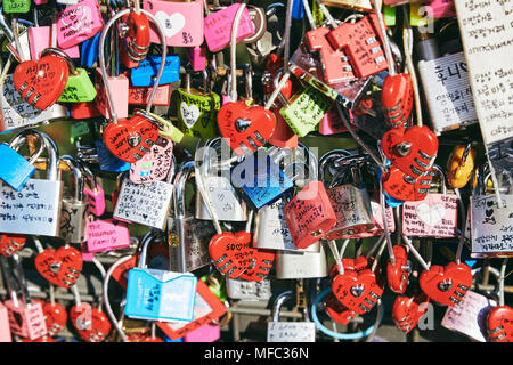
viewer distance to the green padlock near (198,110): 67.0 centimeters
sensor-to-blue padlock near (260,180) distance: 66.5 centimeters
distance camera to the magenta padlock near (309,215): 64.2 centimeters
pixel (120,70) camera range: 68.2 centimeters
estimated depth of the heart-shaped lock near (42,79): 64.2 centimeters
the padlock near (187,228) z distance from camera: 69.8 centimeters
range to the red heart-shaped padlock near (245,126): 61.5 centimeters
